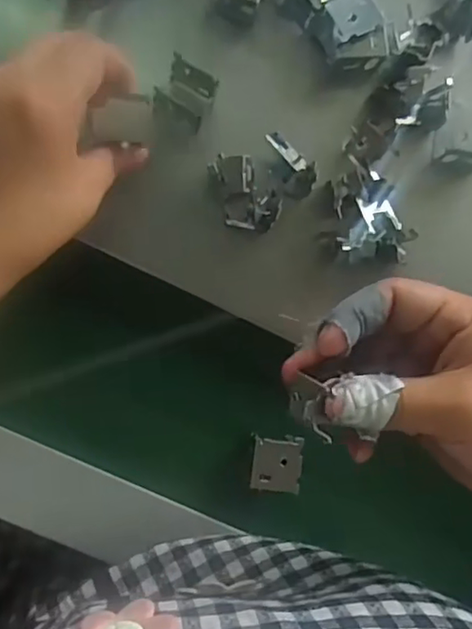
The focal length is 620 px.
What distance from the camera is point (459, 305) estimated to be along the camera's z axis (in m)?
0.254

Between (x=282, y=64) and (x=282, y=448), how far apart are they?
0.232 m

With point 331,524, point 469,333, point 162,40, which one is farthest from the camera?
point 331,524

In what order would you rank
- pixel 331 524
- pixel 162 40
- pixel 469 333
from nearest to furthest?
pixel 469 333 → pixel 162 40 → pixel 331 524

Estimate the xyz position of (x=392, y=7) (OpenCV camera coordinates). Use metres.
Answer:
(0.095, -0.186, 0.389)

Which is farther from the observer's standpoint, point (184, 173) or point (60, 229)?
point (184, 173)

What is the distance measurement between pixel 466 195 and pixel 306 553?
9.56 inches

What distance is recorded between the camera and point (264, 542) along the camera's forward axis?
1.034 feet

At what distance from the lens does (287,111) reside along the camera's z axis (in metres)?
0.384

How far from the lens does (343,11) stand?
0.359m

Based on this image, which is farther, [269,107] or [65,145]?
[269,107]

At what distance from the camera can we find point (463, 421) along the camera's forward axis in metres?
0.236

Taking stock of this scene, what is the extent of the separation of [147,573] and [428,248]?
0.260 metres

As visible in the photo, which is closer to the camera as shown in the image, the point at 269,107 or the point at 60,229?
the point at 60,229

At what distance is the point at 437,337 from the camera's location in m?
0.256

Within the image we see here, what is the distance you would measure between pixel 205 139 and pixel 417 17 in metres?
0.154

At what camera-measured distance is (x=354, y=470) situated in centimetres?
50.5

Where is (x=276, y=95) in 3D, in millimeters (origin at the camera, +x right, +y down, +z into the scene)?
(24, -133, 383)

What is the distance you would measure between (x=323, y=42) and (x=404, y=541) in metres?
0.367

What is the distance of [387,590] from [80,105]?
0.235m

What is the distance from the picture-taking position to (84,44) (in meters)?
0.265

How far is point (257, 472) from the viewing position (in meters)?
0.361

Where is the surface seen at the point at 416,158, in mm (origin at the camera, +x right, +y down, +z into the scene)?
(112, -96, 392)
